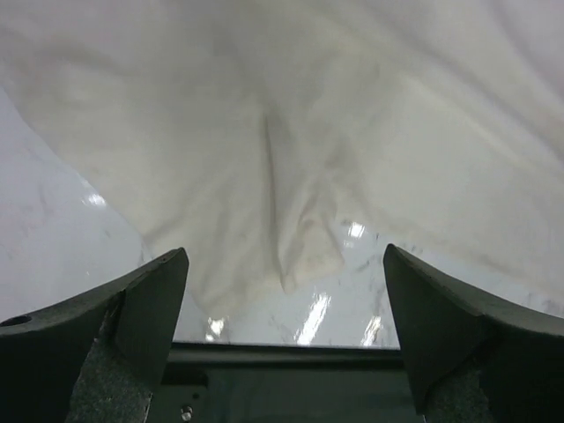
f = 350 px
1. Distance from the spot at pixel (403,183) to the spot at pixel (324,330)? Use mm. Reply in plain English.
The estimated distance from the spot at pixel (403,183) to the spot at pixel (324,330) is 160 millimetres.
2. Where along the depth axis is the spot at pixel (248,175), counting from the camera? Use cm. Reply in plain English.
From where the picture was taken, the spot at pixel (248,175) is about 24 centimetres away.
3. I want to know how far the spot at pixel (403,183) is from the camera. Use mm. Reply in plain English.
The camera sees the spot at pixel (403,183) at a depth of 278 millimetres.
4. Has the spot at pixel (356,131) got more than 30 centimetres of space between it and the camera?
no
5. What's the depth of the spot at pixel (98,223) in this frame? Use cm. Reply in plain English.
From the lens, the spot at pixel (98,223) is about 23 centimetres away.
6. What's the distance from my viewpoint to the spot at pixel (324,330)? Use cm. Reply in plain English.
The depth of the spot at pixel (324,330) is 34 centimetres.
